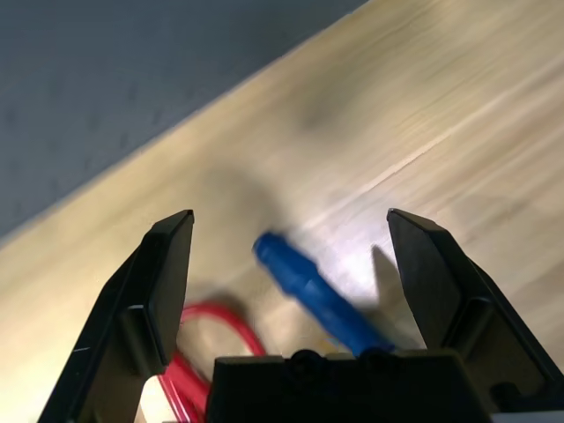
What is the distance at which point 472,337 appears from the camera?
0.08 m

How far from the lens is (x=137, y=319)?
7.8cm

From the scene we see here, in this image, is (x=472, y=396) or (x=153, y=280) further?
(x=153, y=280)

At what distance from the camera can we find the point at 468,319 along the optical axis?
0.264 ft

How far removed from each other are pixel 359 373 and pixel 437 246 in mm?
50

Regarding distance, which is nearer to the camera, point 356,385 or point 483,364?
point 356,385

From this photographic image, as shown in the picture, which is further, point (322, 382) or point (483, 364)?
point (483, 364)

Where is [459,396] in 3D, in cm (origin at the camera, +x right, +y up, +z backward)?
(2.9, -2.9, -5.6)

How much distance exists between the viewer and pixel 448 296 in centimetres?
8.6

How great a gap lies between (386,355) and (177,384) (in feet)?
0.48

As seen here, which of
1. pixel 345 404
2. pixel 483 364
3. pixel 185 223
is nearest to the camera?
pixel 345 404

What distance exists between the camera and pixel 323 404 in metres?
0.05

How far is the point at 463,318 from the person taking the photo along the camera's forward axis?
0.08 metres

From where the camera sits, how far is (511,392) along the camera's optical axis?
63mm

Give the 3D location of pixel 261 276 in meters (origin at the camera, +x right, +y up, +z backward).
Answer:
(-0.011, -0.033, -0.182)

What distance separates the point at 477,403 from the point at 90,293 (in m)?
0.20

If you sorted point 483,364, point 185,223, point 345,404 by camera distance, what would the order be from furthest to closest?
point 185,223 > point 483,364 > point 345,404

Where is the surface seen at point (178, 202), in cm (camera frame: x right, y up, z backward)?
(-5.8, 0.6, -19.6)

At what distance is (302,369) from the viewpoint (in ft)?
0.20

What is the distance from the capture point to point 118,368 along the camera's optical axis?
0.07m

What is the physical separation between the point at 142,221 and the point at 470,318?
0.17m

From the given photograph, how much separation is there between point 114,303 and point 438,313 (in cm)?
8.0
